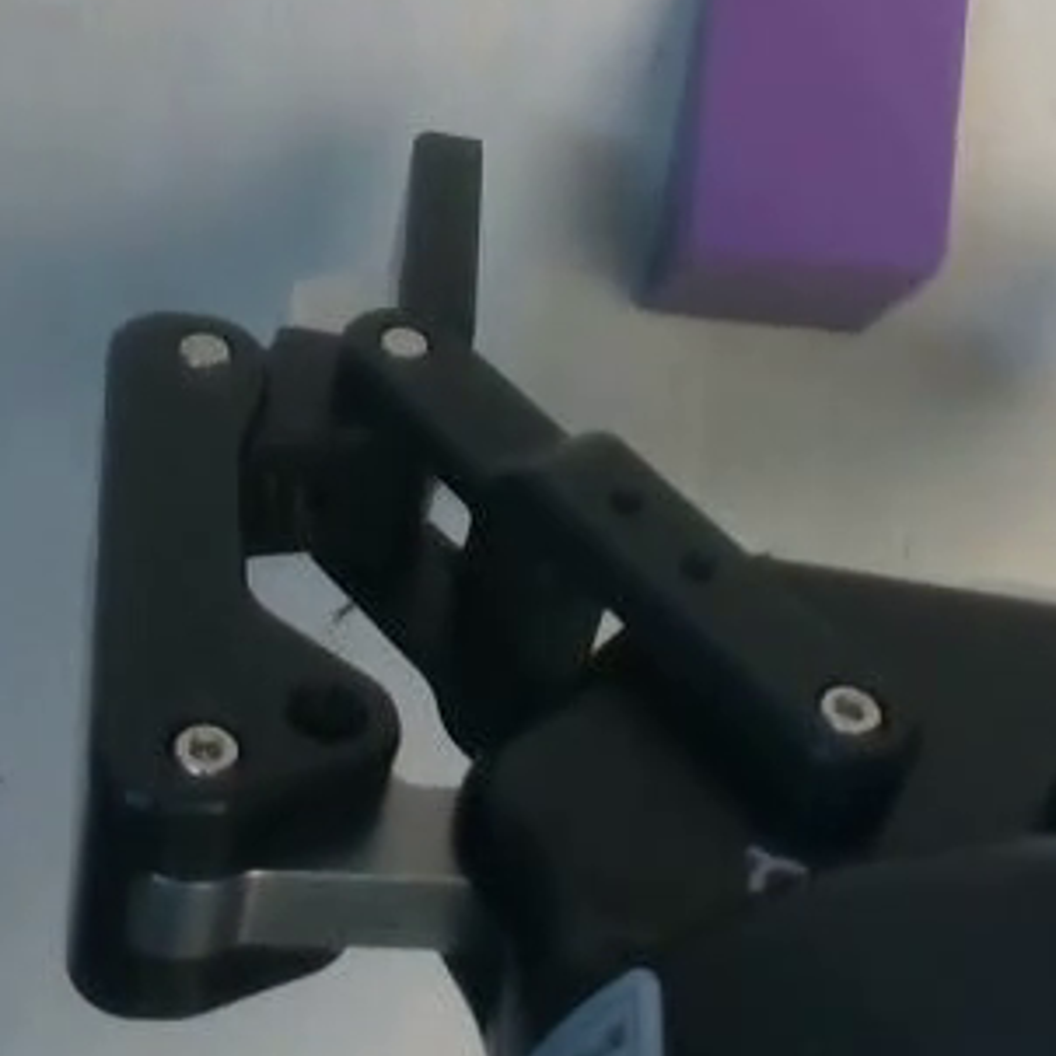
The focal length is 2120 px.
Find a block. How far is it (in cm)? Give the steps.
Pixel: (809, 215)
Opposite edges: (685, 90), (957, 118)
Apparent span = √((957 − 685)² + (118 − 90)²) = 273 px
Actual span ≈ 3.0 cm
Distance = focal length × actual span / apparent span = 2120 × 3.0 / 273 = 23.3 cm
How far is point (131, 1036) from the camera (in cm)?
37.6
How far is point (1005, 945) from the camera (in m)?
0.115
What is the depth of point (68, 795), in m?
0.336
